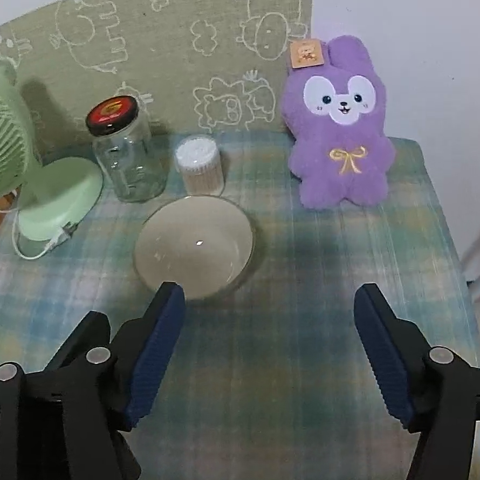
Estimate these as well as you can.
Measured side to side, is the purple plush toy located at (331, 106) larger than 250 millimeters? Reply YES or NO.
NO
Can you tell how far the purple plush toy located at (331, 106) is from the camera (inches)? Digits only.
14.8
